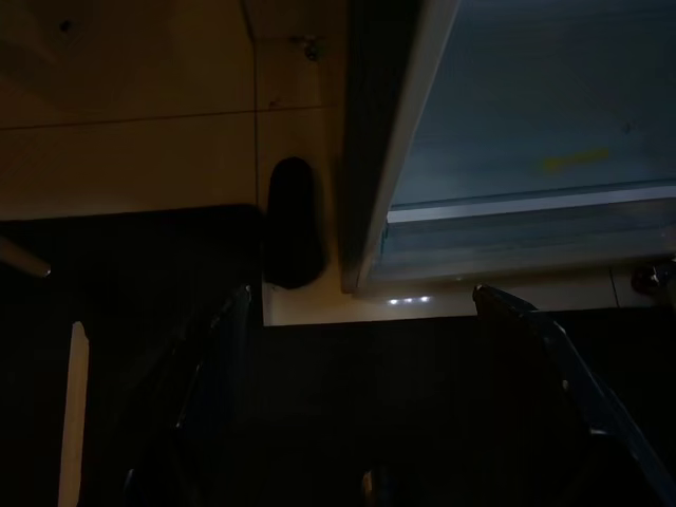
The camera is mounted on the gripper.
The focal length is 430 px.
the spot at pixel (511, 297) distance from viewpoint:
10 centimetres.
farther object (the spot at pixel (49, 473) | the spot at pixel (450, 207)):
The spot at pixel (49, 473).
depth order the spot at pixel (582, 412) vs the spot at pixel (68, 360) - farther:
The spot at pixel (68, 360).
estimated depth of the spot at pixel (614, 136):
56 centimetres.
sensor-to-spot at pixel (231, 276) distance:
67 centimetres.
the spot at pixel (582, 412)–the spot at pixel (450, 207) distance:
34 centimetres.
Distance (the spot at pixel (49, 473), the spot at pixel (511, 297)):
74 centimetres.
